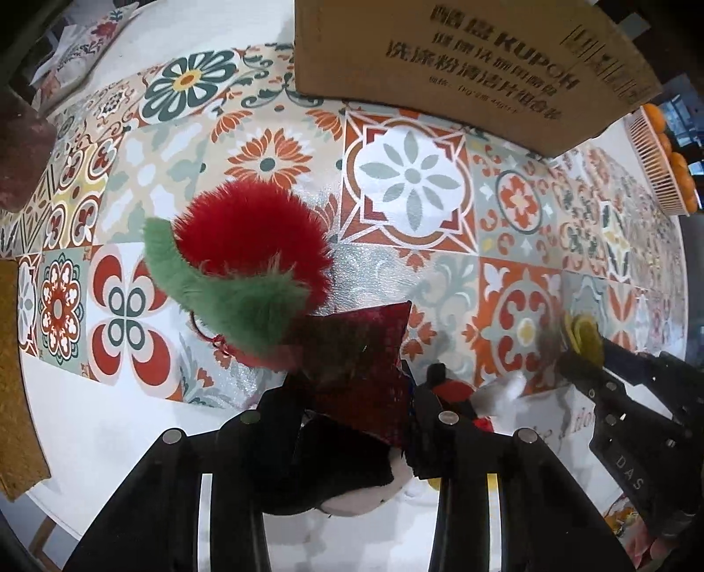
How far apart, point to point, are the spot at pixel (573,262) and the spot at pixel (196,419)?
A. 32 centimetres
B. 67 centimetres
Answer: A. 32 centimetres
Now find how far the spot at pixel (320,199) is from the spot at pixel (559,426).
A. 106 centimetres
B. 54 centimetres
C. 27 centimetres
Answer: C. 27 centimetres
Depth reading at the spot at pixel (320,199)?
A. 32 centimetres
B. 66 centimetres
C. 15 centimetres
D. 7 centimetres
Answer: C. 15 centimetres
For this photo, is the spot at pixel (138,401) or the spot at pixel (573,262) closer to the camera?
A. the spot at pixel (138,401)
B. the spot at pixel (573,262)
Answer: A. the spot at pixel (138,401)
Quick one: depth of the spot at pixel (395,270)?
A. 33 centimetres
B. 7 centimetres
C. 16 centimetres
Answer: C. 16 centimetres
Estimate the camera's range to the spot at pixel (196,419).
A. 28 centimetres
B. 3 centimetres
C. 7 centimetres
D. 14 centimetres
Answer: D. 14 centimetres
